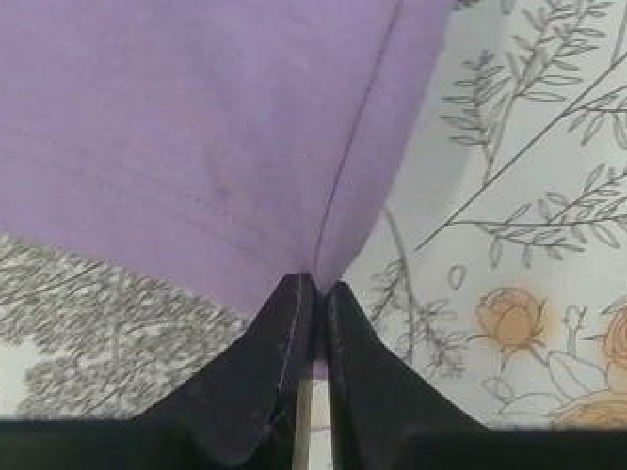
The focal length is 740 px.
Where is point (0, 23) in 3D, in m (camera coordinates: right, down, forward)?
(-0.072, -0.049, 0.168)

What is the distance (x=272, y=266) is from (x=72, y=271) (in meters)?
0.055

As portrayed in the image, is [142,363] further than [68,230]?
Yes

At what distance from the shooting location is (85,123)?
0.179 m

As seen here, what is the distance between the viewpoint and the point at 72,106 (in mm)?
177

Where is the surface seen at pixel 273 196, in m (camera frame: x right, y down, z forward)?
(-0.010, -0.010, 0.184)

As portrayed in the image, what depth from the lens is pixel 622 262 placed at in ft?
0.622

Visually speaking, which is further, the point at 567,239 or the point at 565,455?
the point at 567,239

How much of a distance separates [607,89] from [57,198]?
0.451ft

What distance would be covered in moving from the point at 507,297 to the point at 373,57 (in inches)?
2.98

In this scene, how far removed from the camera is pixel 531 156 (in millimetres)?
177

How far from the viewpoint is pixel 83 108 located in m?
0.177

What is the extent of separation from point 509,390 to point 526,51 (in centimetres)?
9.8

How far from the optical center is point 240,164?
181mm

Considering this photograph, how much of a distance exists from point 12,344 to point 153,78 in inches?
3.74

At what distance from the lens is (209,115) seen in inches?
6.90

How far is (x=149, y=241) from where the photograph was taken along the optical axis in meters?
0.195

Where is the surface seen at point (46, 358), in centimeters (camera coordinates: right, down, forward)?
(-7.8, 3.6, 21.7)

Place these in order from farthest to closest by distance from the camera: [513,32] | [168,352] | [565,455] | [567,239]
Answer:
[168,352] > [567,239] > [513,32] > [565,455]

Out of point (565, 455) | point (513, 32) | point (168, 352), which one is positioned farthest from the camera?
point (168, 352)

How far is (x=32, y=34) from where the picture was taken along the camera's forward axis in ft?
0.555

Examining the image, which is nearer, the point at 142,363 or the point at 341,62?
the point at 341,62

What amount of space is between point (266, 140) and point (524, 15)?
6.5 cm
